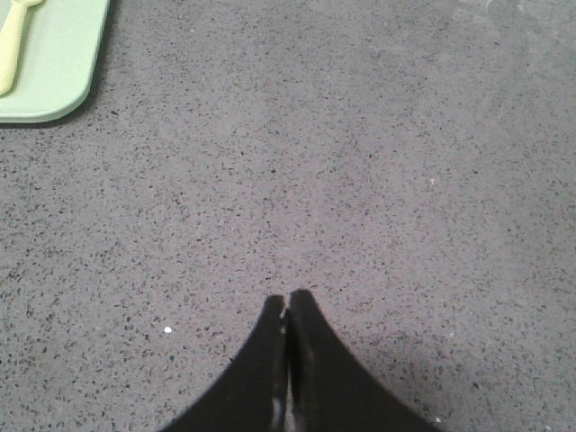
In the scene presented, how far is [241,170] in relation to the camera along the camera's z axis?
308 millimetres

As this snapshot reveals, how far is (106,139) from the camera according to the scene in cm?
31.3

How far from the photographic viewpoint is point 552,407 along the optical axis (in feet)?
0.78

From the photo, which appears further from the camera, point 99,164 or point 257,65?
point 257,65

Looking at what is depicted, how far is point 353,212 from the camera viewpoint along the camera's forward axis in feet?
0.97

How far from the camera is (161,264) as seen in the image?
0.26 m

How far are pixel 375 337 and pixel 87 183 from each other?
205mm

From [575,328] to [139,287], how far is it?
25.6 cm

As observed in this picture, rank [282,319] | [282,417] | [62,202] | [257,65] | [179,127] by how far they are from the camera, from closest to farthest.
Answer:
[282,417] → [282,319] → [62,202] → [179,127] → [257,65]

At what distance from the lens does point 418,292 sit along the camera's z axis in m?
0.27

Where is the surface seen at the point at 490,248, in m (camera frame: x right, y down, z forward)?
(0.133, 0.028, 0.290)

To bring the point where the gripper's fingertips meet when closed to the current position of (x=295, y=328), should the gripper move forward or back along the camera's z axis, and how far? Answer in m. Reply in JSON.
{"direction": "back", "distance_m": 0.024}

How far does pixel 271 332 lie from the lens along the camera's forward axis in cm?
9.1

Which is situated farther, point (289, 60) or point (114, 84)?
point (289, 60)

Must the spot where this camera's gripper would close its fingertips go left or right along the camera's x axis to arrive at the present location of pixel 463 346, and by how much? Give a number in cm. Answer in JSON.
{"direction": "right", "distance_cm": 9.8}

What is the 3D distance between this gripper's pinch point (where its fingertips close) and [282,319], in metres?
0.02

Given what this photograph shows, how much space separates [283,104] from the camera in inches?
13.66

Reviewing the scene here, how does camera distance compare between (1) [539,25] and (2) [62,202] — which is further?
(1) [539,25]

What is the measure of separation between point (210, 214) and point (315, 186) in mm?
74

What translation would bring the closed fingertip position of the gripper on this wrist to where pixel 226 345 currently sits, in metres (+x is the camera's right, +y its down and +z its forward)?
(-0.035, 0.044, 0.124)

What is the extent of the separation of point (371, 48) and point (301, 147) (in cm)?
13.7

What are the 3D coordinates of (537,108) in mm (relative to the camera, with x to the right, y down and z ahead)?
(209, -80, 370)

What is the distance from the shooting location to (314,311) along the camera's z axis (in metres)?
0.10

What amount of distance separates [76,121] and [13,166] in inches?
2.08

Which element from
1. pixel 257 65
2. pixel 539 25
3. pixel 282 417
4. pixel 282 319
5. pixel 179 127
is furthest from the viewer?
pixel 539 25

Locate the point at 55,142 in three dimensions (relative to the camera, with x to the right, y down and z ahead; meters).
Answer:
(-0.158, -0.043, 0.308)

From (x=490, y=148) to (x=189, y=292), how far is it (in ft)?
0.80
